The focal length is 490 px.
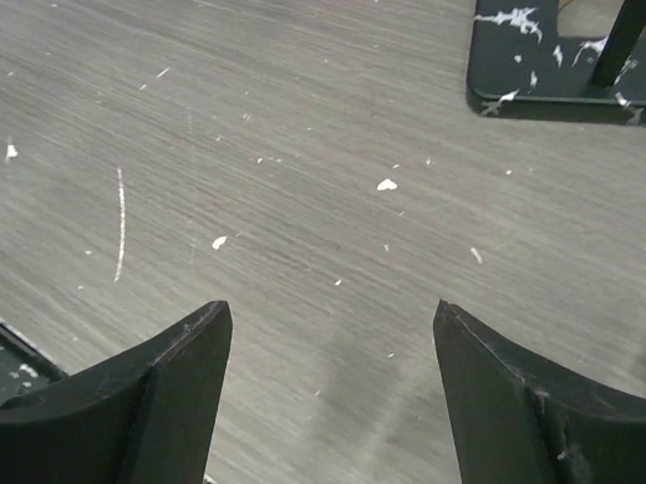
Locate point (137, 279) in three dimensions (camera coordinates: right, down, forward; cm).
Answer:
(-11.5, 2.3, 30.7)

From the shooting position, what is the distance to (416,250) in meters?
0.268

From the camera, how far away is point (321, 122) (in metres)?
0.306

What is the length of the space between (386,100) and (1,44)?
1.052ft

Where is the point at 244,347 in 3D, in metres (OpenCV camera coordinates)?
(-0.044, 0.060, 0.277)

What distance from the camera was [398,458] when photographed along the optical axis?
0.789 ft

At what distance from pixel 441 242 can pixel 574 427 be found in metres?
0.208

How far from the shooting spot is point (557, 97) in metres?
0.253

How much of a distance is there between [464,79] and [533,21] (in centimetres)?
4.6

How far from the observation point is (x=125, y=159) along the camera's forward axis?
0.336 m

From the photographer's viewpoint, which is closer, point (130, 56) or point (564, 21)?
point (564, 21)

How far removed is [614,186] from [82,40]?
0.380 m

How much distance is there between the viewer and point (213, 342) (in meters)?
0.132

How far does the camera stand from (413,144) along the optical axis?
0.940 ft

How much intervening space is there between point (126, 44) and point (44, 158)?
10.3cm

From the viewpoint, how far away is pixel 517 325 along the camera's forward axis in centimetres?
24.4

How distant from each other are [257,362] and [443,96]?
18.9 cm

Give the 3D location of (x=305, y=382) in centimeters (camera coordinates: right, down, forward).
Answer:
(-0.9, 7.6, 26.3)

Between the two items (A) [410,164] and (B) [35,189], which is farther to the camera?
(B) [35,189]

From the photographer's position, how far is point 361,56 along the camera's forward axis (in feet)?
1.026

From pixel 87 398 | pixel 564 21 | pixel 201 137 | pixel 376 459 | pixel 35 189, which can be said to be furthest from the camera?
pixel 35 189

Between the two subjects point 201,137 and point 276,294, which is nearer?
point 276,294

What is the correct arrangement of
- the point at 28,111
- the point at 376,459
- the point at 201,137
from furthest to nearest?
the point at 28,111 > the point at 201,137 > the point at 376,459
